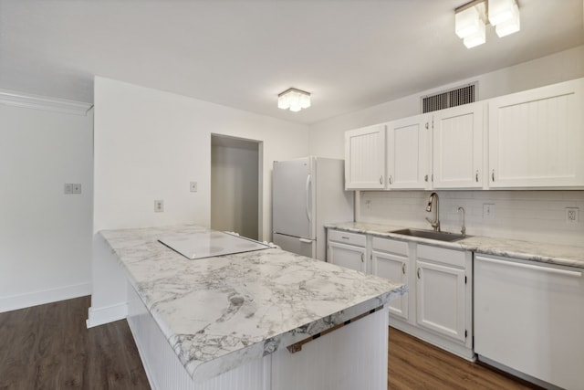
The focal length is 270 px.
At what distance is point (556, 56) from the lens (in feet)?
6.57

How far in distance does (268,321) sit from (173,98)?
280 centimetres

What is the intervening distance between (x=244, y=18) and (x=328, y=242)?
2.24 m

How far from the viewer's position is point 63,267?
3.15m

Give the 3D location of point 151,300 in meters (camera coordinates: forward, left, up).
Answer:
(0.88, 0.46, -0.34)

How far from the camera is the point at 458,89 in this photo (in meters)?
2.50

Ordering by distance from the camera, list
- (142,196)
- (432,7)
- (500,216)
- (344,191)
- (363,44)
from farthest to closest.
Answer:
(344,191) → (142,196) → (500,216) → (363,44) → (432,7)

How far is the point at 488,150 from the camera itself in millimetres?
2053

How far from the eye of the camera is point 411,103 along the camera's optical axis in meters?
2.88

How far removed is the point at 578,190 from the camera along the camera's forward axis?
1.84 m

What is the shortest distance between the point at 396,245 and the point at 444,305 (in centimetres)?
57

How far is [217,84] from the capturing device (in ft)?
8.58

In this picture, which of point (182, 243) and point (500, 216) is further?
point (500, 216)

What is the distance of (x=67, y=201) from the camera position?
3.17 m

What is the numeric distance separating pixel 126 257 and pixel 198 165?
5.69 feet

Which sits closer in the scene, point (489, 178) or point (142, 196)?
point (489, 178)

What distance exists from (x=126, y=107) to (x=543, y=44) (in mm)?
3422

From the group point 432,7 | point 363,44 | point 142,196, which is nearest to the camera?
point 432,7

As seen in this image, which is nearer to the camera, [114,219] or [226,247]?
[226,247]

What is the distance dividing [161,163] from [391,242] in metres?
2.39

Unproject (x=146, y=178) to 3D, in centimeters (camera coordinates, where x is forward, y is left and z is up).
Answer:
(267, 145, 16)

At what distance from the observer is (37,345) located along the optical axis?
85.5 inches

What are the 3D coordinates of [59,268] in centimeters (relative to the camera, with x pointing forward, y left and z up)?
(313, 271, -86)
